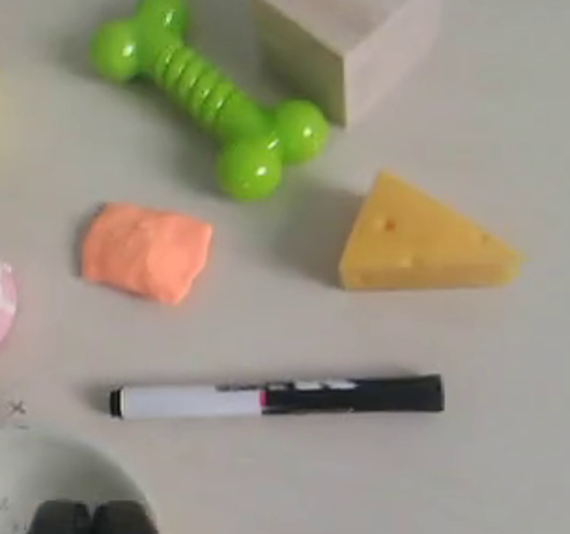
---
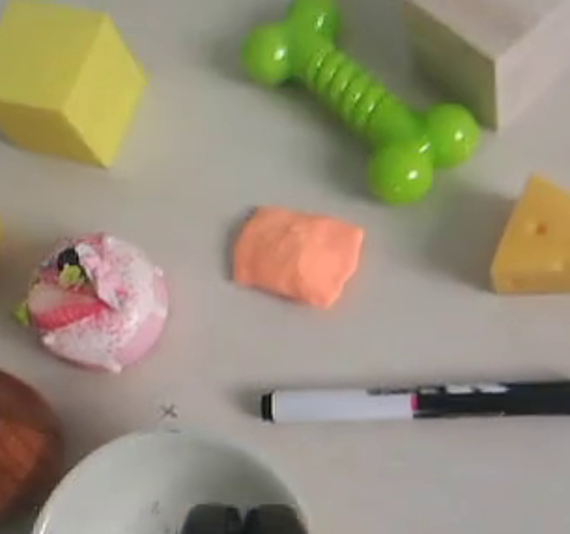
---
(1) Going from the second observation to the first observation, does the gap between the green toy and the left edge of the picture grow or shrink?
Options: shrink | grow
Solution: shrink
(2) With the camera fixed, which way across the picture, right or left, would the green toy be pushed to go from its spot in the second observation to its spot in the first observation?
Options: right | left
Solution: left
